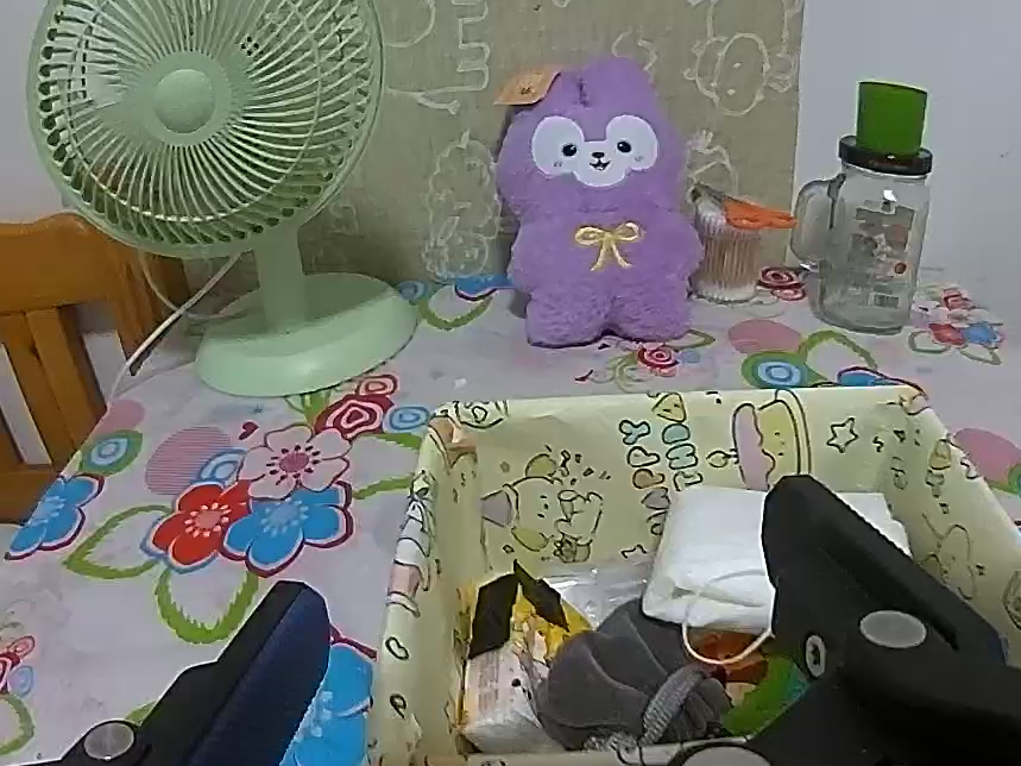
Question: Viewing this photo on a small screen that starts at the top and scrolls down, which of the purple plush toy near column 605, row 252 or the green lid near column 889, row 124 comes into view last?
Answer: The purple plush toy.

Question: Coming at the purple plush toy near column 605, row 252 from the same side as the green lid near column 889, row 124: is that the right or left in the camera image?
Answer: Right.

